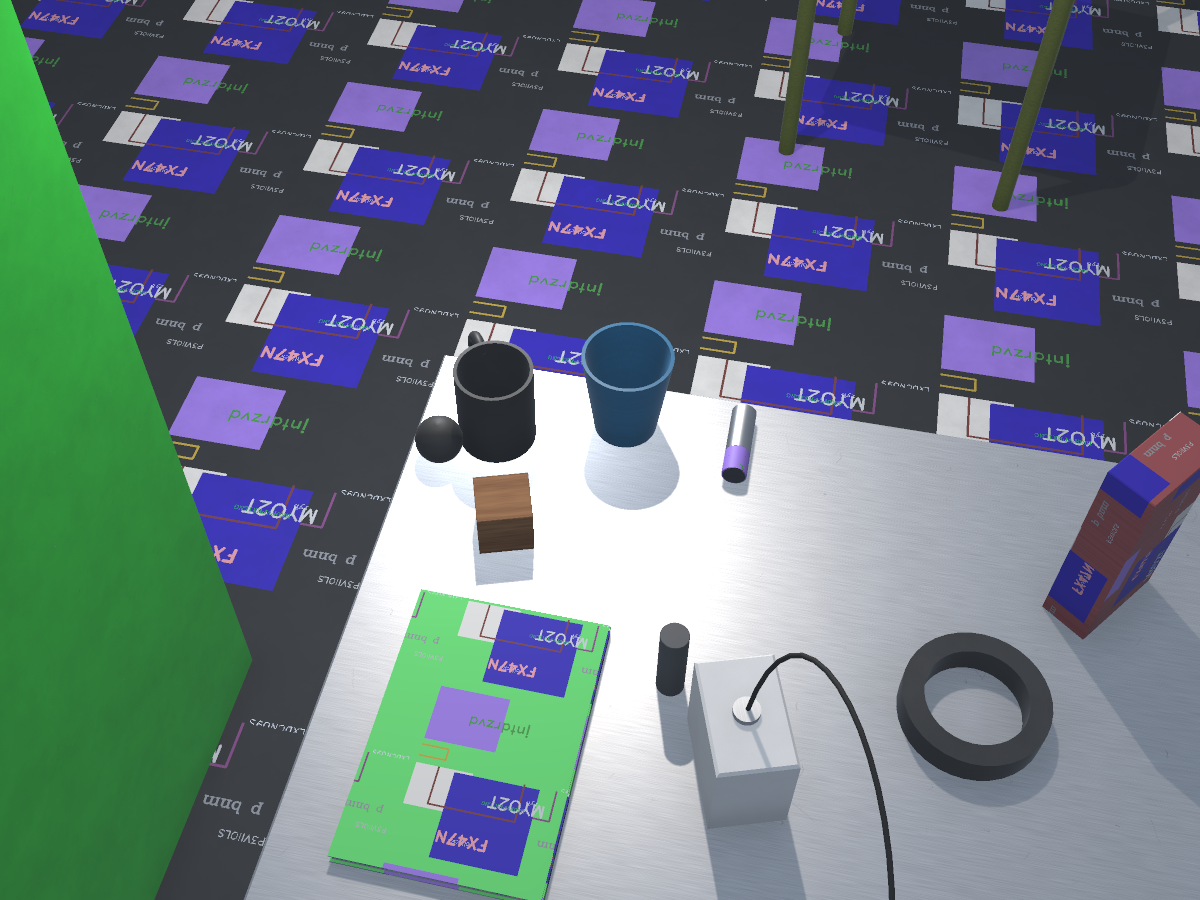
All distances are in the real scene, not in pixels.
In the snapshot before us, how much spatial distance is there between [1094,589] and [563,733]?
1.323 feet

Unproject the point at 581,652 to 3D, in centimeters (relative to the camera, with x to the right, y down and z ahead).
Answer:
(-1.4, 15.2, 104.3)

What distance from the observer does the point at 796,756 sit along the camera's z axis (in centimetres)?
91.2

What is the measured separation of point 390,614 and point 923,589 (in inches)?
16.38

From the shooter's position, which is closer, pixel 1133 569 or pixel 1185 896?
pixel 1185 896

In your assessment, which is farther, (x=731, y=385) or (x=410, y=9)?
(x=410, y=9)

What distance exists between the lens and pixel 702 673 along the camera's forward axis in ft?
3.111

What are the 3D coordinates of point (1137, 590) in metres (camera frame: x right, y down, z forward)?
(0.422, 0.110, 1.093)

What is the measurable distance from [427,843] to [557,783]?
0.322ft

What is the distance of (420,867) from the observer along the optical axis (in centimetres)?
93.8

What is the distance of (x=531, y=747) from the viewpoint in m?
0.994

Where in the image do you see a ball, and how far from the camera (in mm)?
(439, 439), 1136 mm

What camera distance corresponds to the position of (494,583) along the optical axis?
1092mm

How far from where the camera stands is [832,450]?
117.9 cm

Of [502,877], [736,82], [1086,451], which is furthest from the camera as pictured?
[736,82]

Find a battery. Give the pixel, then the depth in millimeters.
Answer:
(739, 443), 1156 millimeters

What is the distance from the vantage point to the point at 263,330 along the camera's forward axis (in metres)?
2.175

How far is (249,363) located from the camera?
213.1 cm

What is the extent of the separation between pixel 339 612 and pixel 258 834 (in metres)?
0.316
